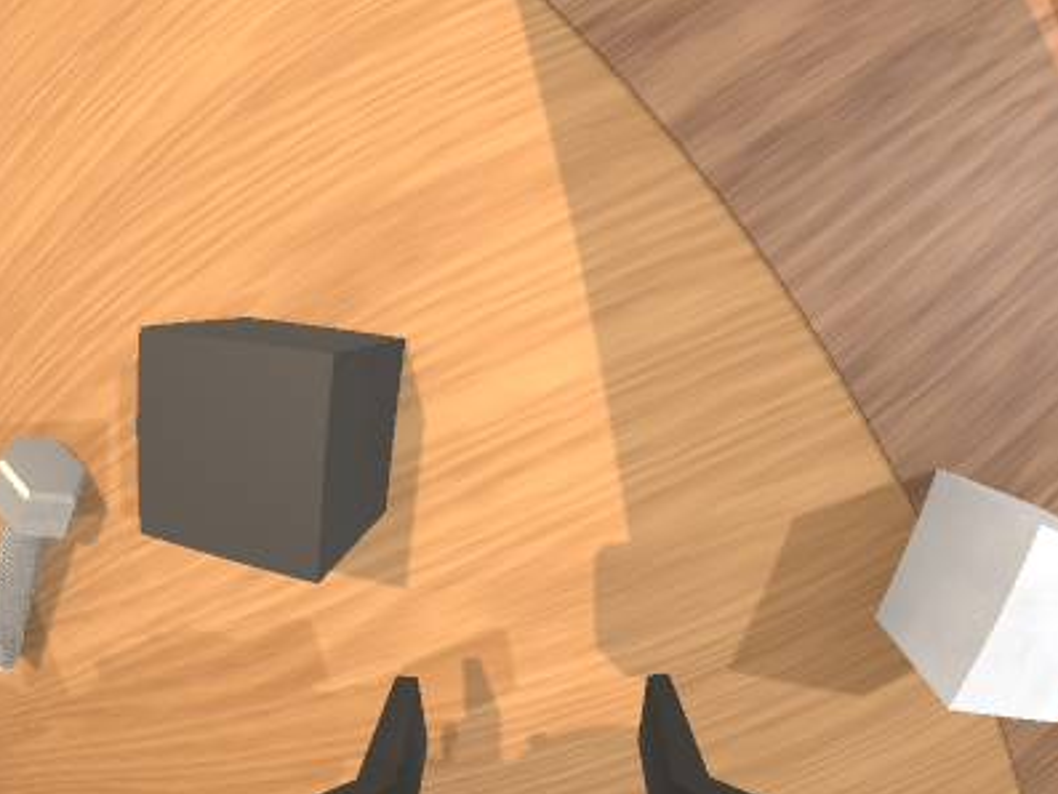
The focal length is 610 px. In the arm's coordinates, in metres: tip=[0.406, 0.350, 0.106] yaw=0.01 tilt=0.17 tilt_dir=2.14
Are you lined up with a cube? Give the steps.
Cube: pixel (265, 438)
Spot straight below the gripper: (545, 621)
Offset right in the image ≈ -0.041 m
Offset up in the image ≈ 0.050 m
Image right, in the arm's axes = (cos(yaw), sin(yaw)) = (cos(0.01), sin(0.01)) = (1.000, 0.010)
Image up, in the arm's axes = (-sin(yaw), cos(yaw)) = (-0.010, 1.000)
Move = offset right × image right + offset up × image up = -0.041 × (1.000, 0.010) + 0.050 × (-0.010, 1.000) = (-0.042, 0.050) m
Goal = tip + move = (0.406, 0.350) + (-0.042, 0.050) = (0.364, 0.400) m
Distance to move = √((-0.042)² + 0.050²) = 0.065 m
Lined up (within 0.02 m)? 0.065 ≥ 0.02, so no
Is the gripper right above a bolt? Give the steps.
Bolt: pixel (30, 507)
Spot straight below the gripper: (545, 621)
Offset right in the image ≈ -0.127 m
Offset up in the image ≈ 0.029 m
Image right, in the arm's axes = (cos(yaw), sin(yaw)) = (cos(0.01), sin(0.01)) = (1.000, 0.010)
Image up, in the arm's axes = (-sin(yaw), cos(yaw)) = (-0.010, 1.000)
Move = offset right × image right + offset up × image up = -0.127 × (1.000, 0.010) + 0.029 × (-0.010, 1.000) = (-0.127, 0.028) m
Goal = tip + move = (0.406, 0.350) + (-0.127, 0.028) = (0.279, 0.378) m
Distance to move = √((-0.127)² + 0.028²) = 0.130 m
Lined up (within 0.02 m)? 0.130 ≥ 0.02, so no
